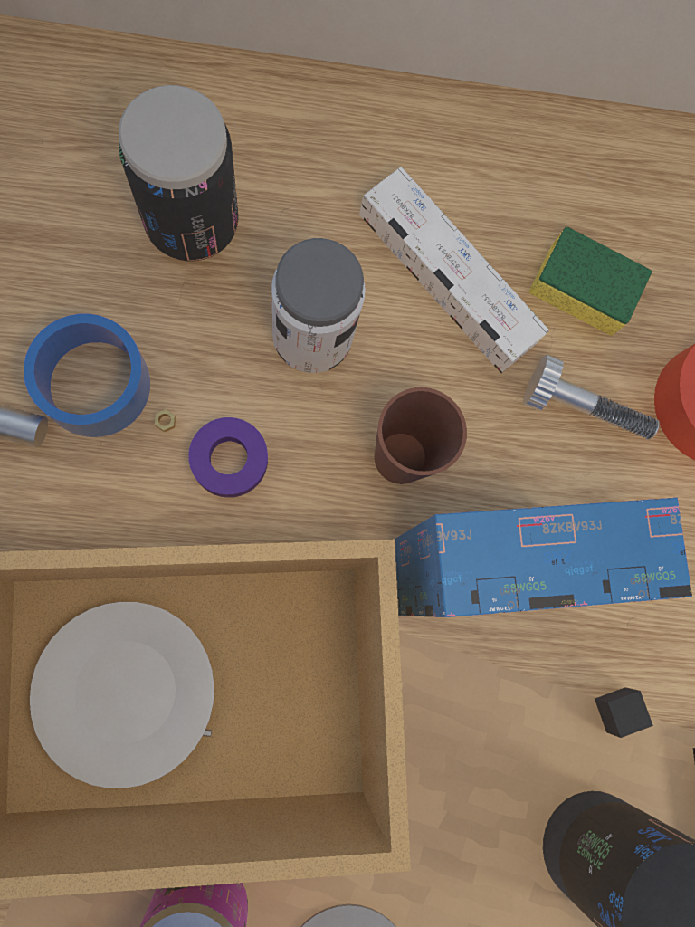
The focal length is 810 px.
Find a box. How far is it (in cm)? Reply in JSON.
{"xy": [452, 270], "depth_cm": 70.6}
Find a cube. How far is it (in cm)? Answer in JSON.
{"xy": [623, 711], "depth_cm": 65.9}
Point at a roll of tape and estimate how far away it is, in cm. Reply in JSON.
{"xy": [220, 435], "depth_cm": 68.2}
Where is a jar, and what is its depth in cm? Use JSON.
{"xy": [316, 304], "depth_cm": 59.3}
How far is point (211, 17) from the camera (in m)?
0.731
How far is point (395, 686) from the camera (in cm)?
51.0
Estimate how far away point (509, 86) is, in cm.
78.4
